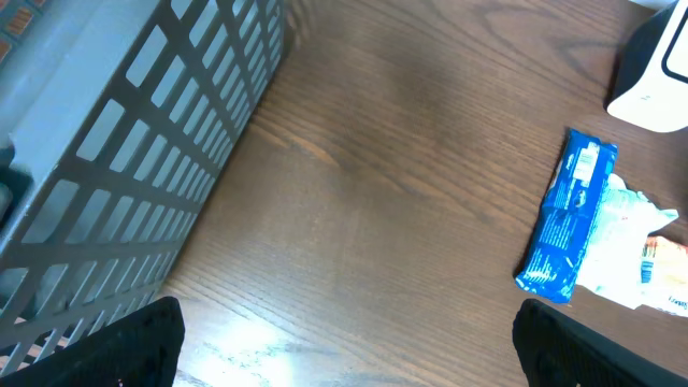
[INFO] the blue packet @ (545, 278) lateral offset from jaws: right 209 mm
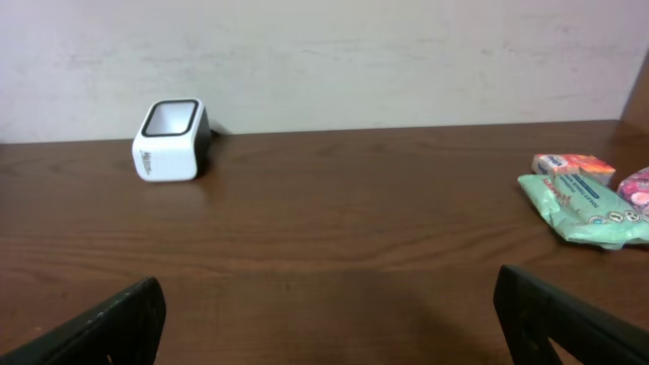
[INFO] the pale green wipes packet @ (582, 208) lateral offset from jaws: right 262 mm
